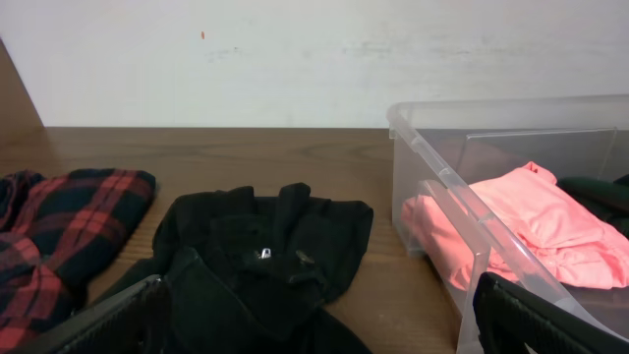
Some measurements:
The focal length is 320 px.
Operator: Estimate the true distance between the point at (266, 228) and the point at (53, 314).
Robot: The point at (53, 314) lies at a distance from the point at (266, 228) of about 16.8 centimeters.
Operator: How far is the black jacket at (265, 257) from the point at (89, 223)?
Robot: Measured in 3D, the distance from the black jacket at (265, 257) to the point at (89, 223) is 19.8 centimeters.
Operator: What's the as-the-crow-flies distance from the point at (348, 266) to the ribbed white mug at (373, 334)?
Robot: I can't see the ribbed white mug here.
